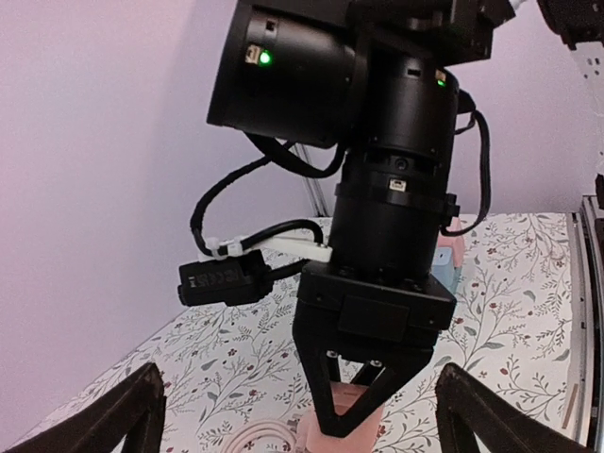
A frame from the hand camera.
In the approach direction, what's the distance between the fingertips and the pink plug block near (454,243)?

32 cm

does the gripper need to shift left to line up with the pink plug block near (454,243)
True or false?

False

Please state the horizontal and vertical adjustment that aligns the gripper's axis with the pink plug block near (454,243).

Right: 23 cm, down: 12 cm

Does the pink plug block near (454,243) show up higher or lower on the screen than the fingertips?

Higher

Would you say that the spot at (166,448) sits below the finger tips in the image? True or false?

True

